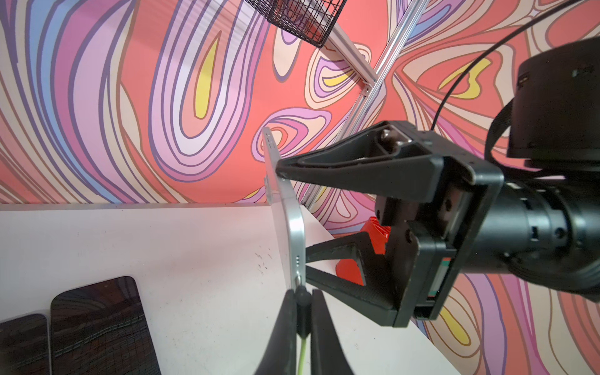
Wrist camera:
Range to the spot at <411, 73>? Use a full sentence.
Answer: Along the camera's viewing axis, the spot at <411, 73> is 62 centimetres out.
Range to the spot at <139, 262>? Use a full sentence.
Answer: Along the camera's viewing axis, the spot at <139, 262> is 31 centimetres out.
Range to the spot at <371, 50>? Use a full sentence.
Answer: Along the camera's viewing axis, the spot at <371, 50> is 61 centimetres out.
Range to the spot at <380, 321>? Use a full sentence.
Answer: Along the camera's viewing axis, the spot at <380, 321> is 14 centimetres out.
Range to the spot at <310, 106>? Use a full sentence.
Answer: Along the camera's viewing axis, the spot at <310, 106> is 59 centimetres out.
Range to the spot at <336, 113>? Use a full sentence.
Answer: Along the camera's viewing axis, the spot at <336, 113> is 67 centimetres out.
